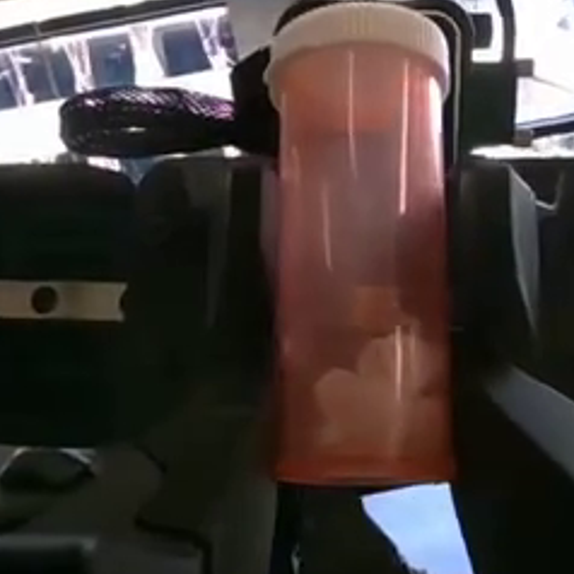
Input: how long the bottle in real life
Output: Roughly 6.1 cm.
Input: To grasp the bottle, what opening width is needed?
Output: Roughly 2.2 cm.
